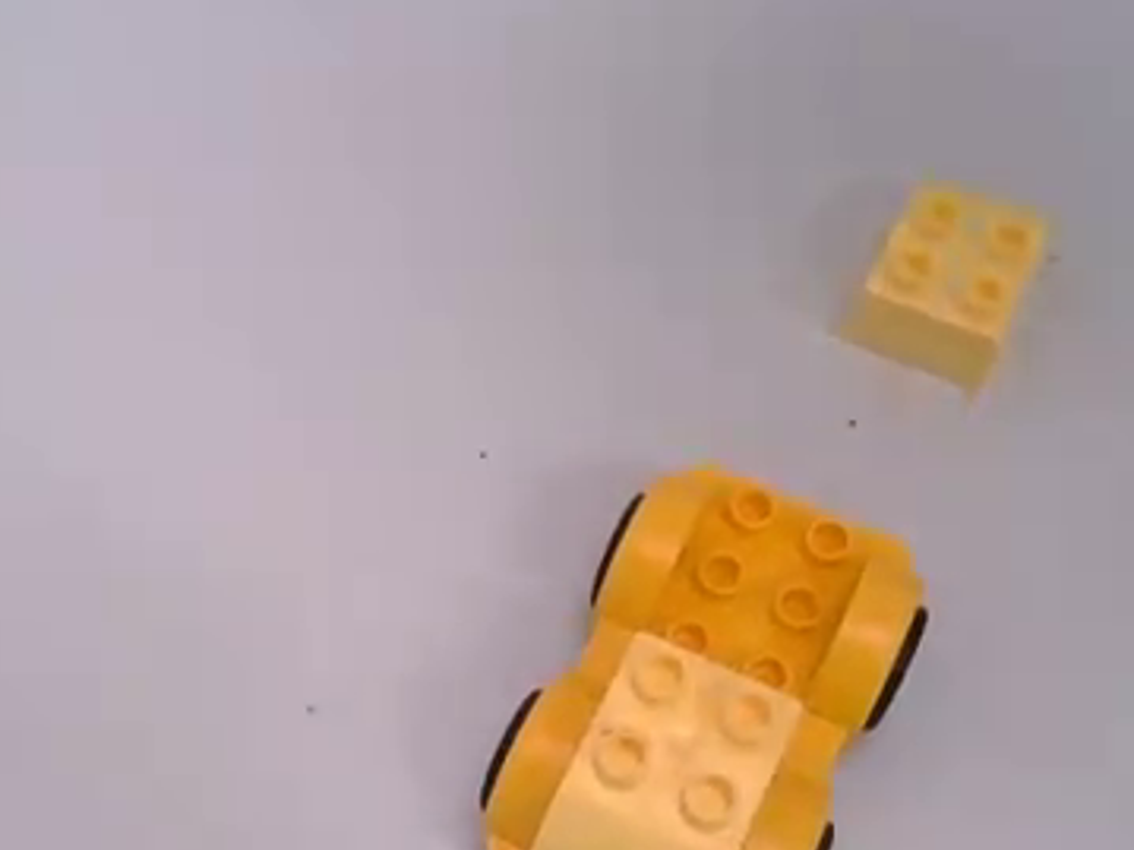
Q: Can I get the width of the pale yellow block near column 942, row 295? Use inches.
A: Around 1.2 inches
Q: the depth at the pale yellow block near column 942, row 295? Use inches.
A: Around 10.6 inches
